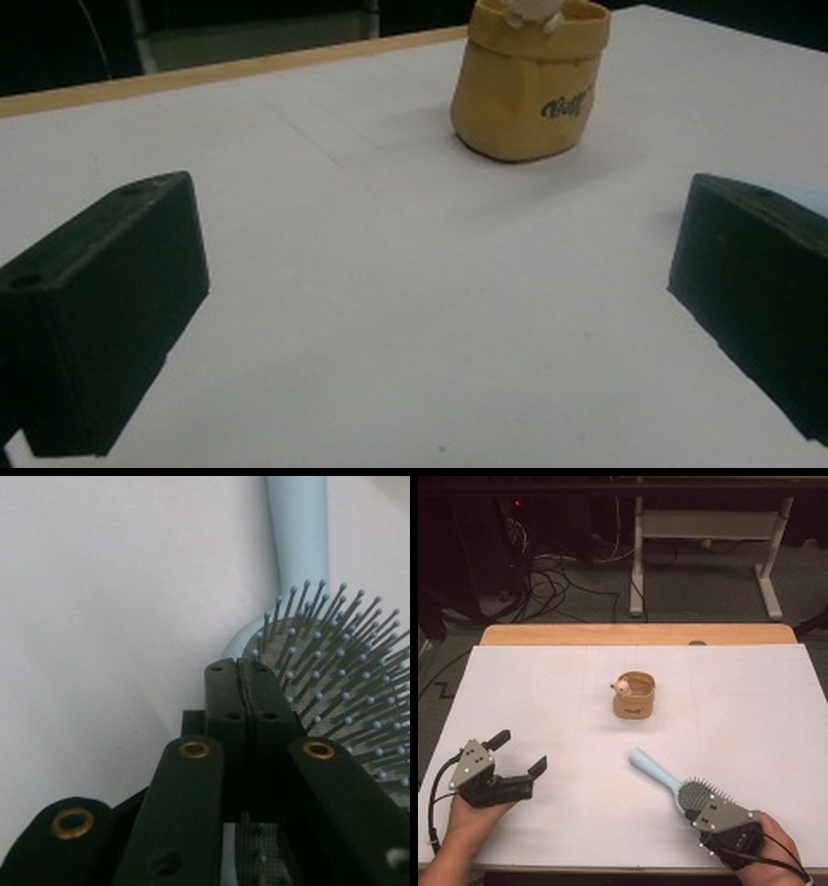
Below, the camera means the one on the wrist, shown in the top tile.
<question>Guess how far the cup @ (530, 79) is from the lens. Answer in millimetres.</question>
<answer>266 mm.</answer>
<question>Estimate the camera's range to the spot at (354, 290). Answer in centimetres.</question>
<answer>It's roughly 20.3 cm from the lens.</answer>
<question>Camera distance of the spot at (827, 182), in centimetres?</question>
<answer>Roughly 29.6 cm.</answer>
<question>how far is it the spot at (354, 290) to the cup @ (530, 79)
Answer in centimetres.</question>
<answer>~14.6 cm</answer>
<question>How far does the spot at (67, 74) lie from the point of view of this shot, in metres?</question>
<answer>Around 1.393 m.</answer>
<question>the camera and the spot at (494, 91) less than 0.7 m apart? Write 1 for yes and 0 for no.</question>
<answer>1</answer>
